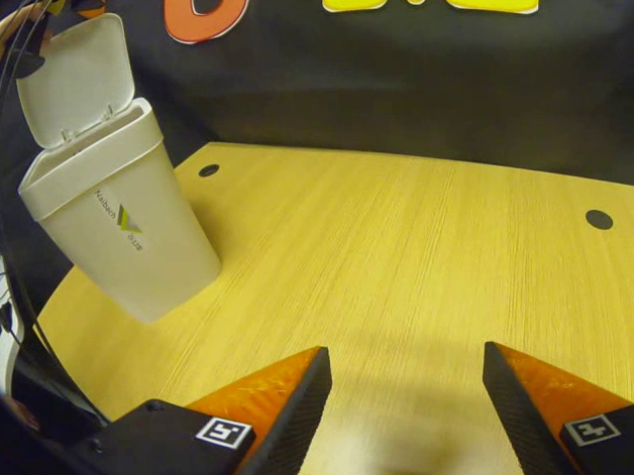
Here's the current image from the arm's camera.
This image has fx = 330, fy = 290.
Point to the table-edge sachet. Not in the image
